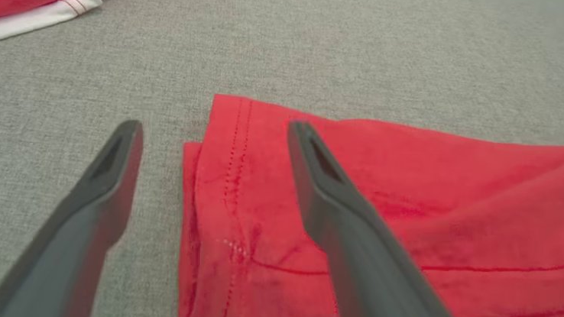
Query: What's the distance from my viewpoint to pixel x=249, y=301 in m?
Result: 0.133
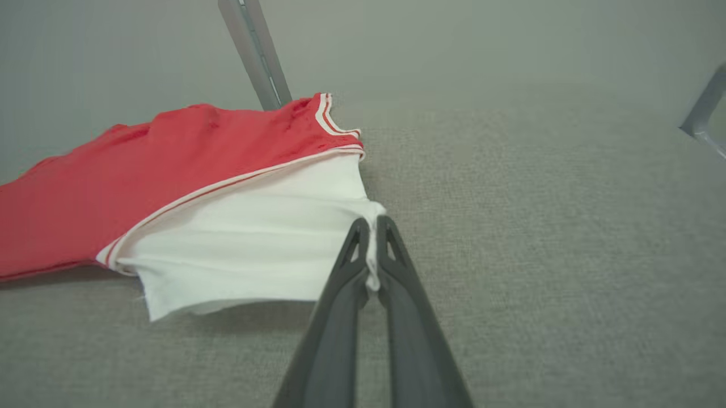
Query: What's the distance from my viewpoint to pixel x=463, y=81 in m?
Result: 0.559
